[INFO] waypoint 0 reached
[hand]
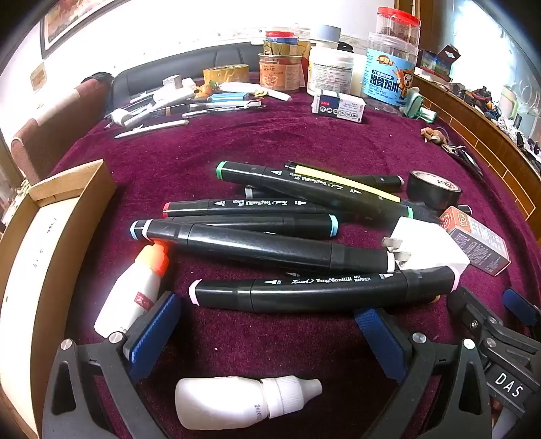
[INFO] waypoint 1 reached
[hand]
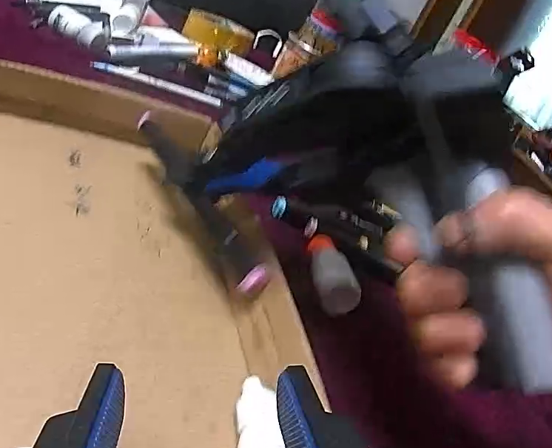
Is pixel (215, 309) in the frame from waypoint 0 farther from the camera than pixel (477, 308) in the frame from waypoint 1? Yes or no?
no

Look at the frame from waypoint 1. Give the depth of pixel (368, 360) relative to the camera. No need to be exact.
28 centimetres

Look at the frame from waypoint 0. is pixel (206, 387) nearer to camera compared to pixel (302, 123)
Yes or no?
yes

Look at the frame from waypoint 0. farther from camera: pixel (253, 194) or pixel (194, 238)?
pixel (253, 194)

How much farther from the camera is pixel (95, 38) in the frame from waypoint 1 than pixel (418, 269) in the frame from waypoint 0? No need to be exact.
35 centimetres

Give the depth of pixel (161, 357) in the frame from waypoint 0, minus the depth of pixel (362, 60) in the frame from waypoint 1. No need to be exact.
-8 centimetres

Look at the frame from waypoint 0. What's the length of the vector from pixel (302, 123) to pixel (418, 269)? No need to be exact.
23 centimetres

